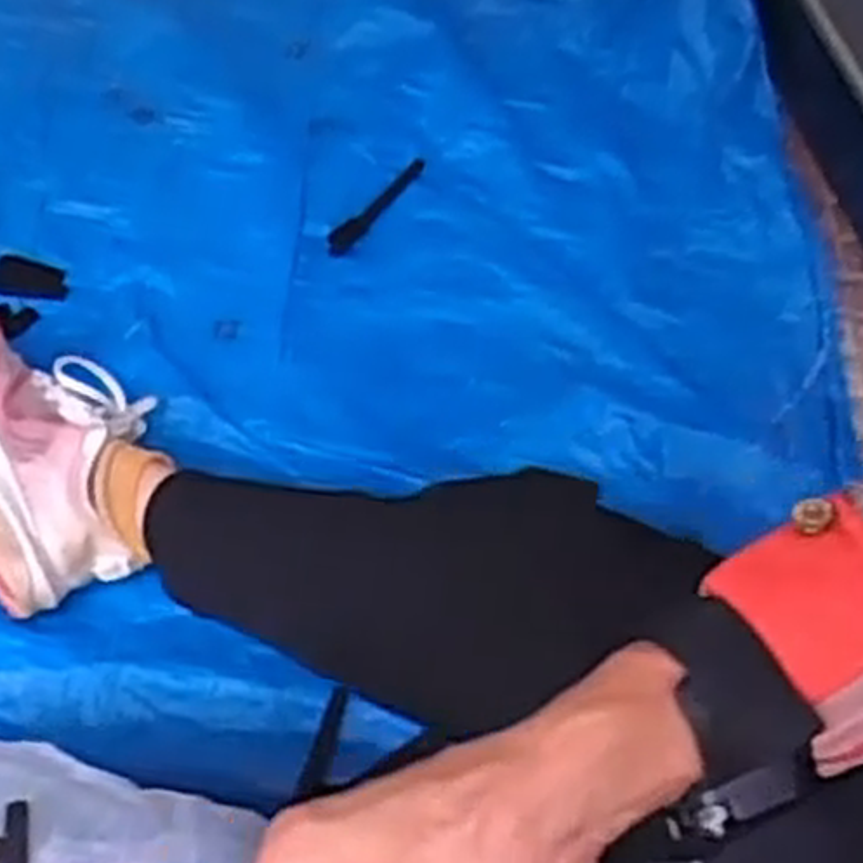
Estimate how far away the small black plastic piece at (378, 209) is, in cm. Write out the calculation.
Edges: (422, 158), (329, 255)
True size ≈ 11.3 cm
Apparent size = √((422 − 329)² + (255 − 158)²) = 134 px
Focal length ≈ 1350 px
Depth = focal length × true size ÷ apparent size = 1350 × 11.3 ÷ 134 = 113.8 cm
